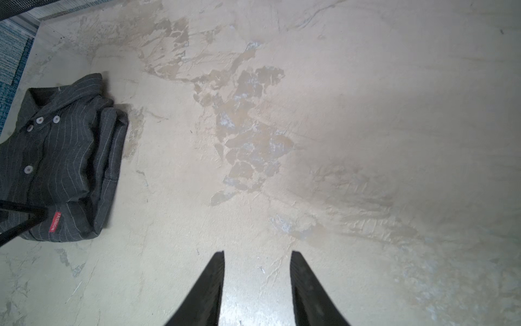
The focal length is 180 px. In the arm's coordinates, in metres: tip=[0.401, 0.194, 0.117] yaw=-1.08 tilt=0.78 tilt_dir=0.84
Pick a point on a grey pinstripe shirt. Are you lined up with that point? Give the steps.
Grey pinstripe shirt: pixel (60, 154)
Spot straight below the gripper: (287, 239)
Offset right in the image ~ -0.328 m
Offset up in the image ~ 0.105 m
Image right, in the arm's axes = (cos(yaw), sin(yaw)) = (cos(-1.08), sin(-1.08)) = (0.471, -0.882)
Image up, in the arm's axes = (-sin(yaw), cos(yaw)) = (0.882, 0.471)
Move = offset right * image right + offset up * image up = -0.328 * (0.471, -0.882) + 0.105 * (0.882, 0.471) = (-0.062, 0.339) m
Goal = tip + move = (0.401, 0.194) + (-0.062, 0.339) = (0.339, 0.533) m
Distance to move = sqrt((-0.062)**2 + 0.339**2) = 0.345 m
Lined up (within 0.02 m)? 0.345 >= 0.02, so no
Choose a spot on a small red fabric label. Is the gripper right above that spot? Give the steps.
Small red fabric label: pixel (58, 213)
Spot straight below the gripper: (287, 239)
Offset right in the image ~ -0.312 m
Offset up in the image ~ 0.025 m
Image right, in the arm's axes = (cos(yaw), sin(yaw)) = (cos(-1.08), sin(-1.08)) = (0.471, -0.882)
Image up, in the arm's axes = (-sin(yaw), cos(yaw)) = (0.882, 0.471)
Move = offset right * image right + offset up * image up = -0.312 * (0.471, -0.882) + 0.025 * (0.882, 0.471) = (-0.125, 0.287) m
Goal = tip + move = (0.401, 0.194) + (-0.125, 0.287) = (0.276, 0.481) m
Distance to move = sqrt((-0.125)**2 + 0.287**2) = 0.313 m
Lined up (within 0.02 m)? 0.313 >= 0.02, so no
